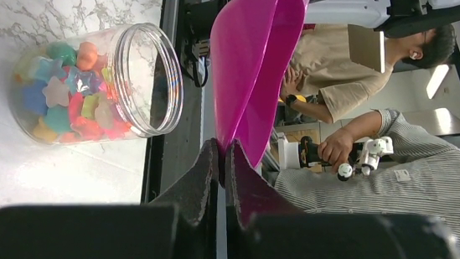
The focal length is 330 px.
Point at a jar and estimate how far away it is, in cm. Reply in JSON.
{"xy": [108, 85], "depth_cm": 21.7}
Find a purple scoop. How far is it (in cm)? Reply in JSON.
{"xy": [257, 28], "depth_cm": 14.7}
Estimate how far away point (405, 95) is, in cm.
364.1
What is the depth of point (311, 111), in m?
1.515
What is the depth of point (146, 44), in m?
0.251
